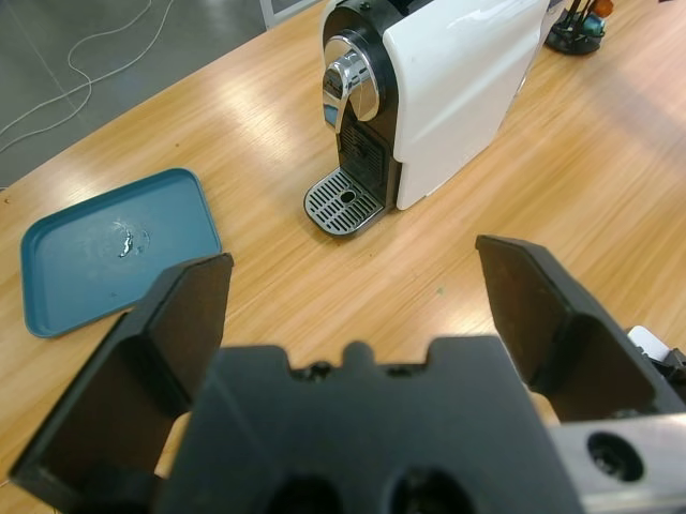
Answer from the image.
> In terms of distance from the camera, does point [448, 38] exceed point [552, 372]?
Yes.
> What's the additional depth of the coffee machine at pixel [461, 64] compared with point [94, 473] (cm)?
Roughly 19.7 centimeters.
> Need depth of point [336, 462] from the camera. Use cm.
Roughly 4.2 centimeters.
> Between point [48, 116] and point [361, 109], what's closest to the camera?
Point [361, 109].
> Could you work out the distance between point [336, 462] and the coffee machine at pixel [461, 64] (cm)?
Roughly 30.3 centimeters.
